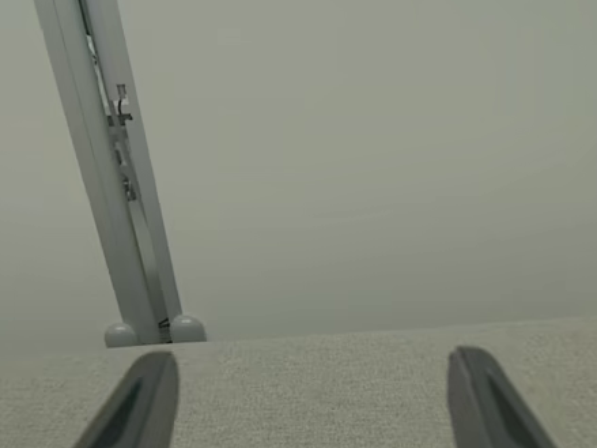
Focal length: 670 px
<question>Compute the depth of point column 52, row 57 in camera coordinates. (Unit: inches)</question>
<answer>Looks like 26.5 inches.</answer>
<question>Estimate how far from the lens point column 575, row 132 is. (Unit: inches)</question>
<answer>It's about 26.0 inches away.</answer>
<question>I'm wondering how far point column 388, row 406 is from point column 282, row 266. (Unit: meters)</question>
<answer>Somewhere around 0.388 meters.</answer>
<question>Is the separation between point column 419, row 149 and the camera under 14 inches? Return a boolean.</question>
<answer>False</answer>
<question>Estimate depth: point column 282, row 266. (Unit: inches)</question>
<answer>Around 29.2 inches.</answer>
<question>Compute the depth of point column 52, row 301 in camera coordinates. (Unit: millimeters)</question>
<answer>Estimated at 770 millimeters.</answer>
